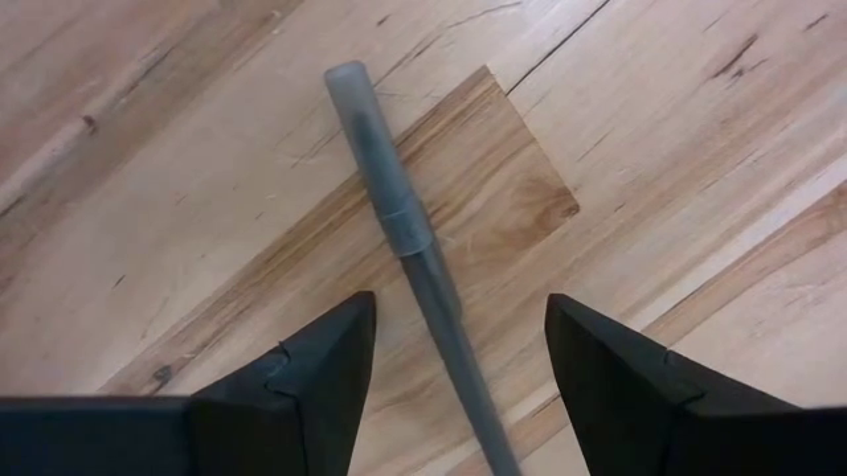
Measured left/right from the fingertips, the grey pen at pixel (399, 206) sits 0.016 m left.
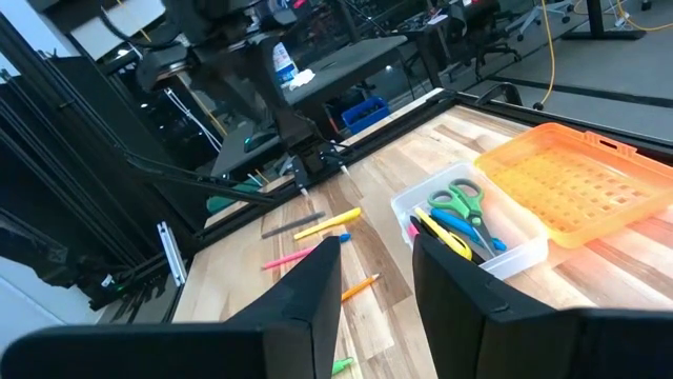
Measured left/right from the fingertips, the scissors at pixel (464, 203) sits 0.153 m right.
